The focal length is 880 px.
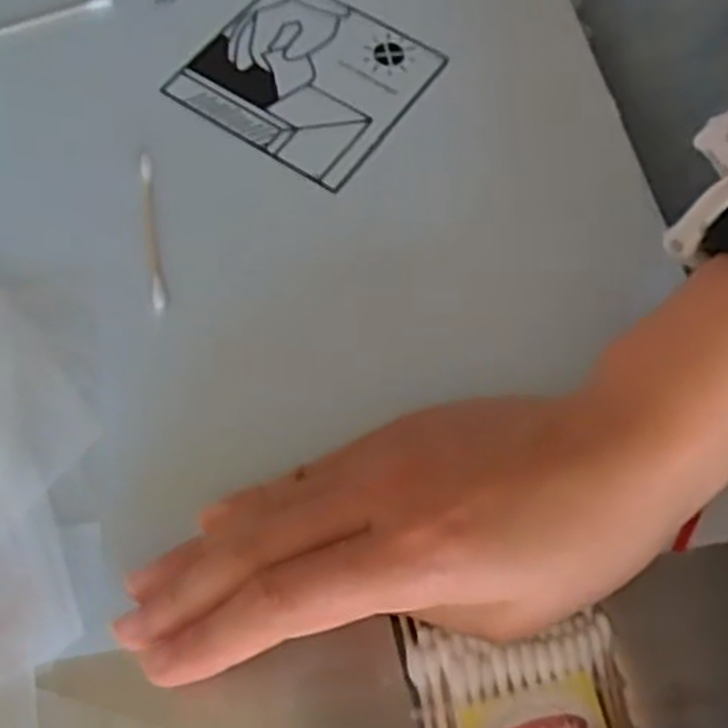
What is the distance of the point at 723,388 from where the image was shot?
0.805 feet

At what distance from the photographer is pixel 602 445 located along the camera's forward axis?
0.812 feet

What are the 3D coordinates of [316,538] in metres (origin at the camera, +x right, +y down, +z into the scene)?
(-0.013, 0.048, 0.241)

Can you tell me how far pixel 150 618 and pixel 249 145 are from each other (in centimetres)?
19.5

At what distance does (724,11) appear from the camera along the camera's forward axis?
395mm

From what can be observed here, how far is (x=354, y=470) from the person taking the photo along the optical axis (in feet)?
0.860

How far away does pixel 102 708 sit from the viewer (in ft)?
0.851

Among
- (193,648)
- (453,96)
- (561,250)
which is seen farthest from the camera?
(453,96)

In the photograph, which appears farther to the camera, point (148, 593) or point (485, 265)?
point (485, 265)

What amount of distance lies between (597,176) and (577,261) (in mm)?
41

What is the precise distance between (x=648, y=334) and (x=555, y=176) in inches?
4.58

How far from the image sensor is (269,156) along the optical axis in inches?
14.06

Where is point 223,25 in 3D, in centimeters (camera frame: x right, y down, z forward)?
(-6.3, -15.2, 39.3)

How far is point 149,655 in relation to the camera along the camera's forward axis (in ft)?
0.813

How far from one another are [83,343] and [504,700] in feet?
0.606

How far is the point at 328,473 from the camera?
266mm

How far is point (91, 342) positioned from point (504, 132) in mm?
189

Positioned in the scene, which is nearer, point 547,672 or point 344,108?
point 547,672

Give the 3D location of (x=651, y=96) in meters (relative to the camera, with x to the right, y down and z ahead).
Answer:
(0.129, -0.120, 0.397)

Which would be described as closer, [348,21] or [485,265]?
[485,265]

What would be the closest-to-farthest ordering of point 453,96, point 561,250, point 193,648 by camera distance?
point 193,648
point 561,250
point 453,96

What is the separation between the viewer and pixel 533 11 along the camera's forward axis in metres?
0.408

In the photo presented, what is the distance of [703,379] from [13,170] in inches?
11.90
